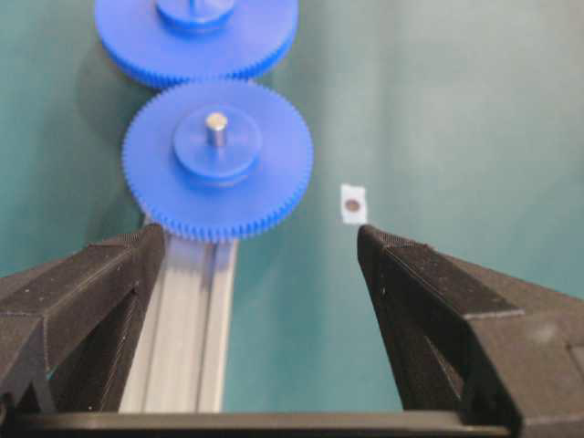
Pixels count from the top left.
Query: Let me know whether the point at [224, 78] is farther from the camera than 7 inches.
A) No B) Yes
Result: B
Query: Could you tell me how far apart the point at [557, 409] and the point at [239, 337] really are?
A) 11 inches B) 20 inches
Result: A
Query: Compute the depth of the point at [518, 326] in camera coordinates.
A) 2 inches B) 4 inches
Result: B
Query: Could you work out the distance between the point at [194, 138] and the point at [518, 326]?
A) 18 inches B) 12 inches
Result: B
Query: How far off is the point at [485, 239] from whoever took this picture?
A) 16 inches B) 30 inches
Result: A
